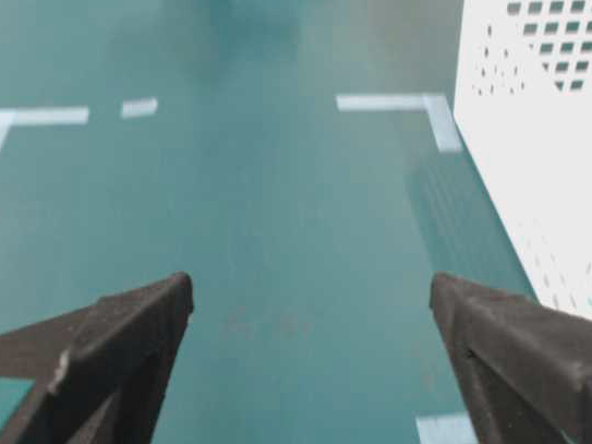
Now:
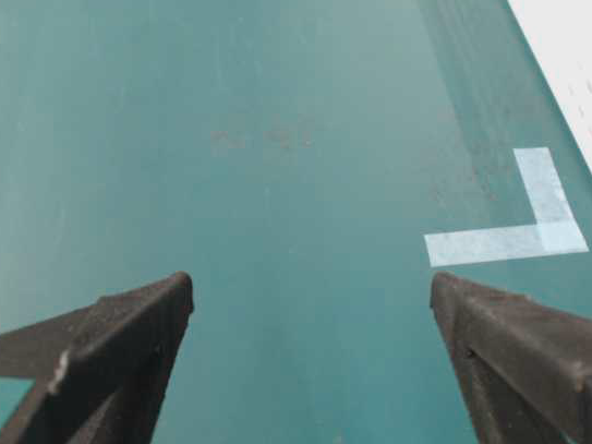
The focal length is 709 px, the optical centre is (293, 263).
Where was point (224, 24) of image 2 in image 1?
[235, 216]
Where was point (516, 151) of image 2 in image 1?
hidden
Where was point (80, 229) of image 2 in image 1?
hidden
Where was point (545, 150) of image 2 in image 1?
hidden
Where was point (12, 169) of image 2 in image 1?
hidden
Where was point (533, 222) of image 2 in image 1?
hidden
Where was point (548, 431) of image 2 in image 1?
on the gripper
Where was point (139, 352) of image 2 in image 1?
on the gripper
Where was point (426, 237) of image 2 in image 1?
[418, 425]
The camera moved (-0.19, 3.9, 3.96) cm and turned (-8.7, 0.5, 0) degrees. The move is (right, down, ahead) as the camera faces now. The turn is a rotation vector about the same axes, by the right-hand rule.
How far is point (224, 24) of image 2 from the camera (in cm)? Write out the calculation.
Same point in image 1: (235, 216)
Lens distortion: small
Without the rotation = (235, 216) rotated by (8.7, -0.5, 0) degrees = (227, 106)
Parallax in y = 106 - 24 = 82 px
Pixels from centre = 106 - 263 = -157 px
Depth = (focal length * move down - pixels from centre * move ahead) / parallax = (709 * 3.9 - (-157) * 3.96) / 82 = (2765.1 - (-621.72)) / 82 = 3386.82 / 82 = 41.3 cm
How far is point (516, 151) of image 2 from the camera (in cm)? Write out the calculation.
Same point in image 1: hidden, so can't triangulate
Estimated depth ~ 36.2 cm
